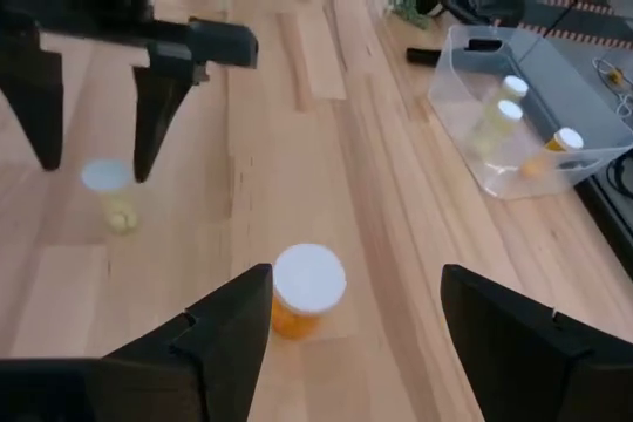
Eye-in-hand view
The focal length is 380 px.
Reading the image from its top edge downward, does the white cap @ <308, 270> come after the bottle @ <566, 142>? yes
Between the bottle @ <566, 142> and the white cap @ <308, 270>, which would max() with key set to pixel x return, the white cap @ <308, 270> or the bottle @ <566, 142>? the bottle
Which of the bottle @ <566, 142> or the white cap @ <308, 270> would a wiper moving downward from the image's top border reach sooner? the bottle
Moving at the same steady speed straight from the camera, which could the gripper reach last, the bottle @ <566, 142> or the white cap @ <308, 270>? the bottle
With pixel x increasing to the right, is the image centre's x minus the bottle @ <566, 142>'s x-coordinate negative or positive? negative
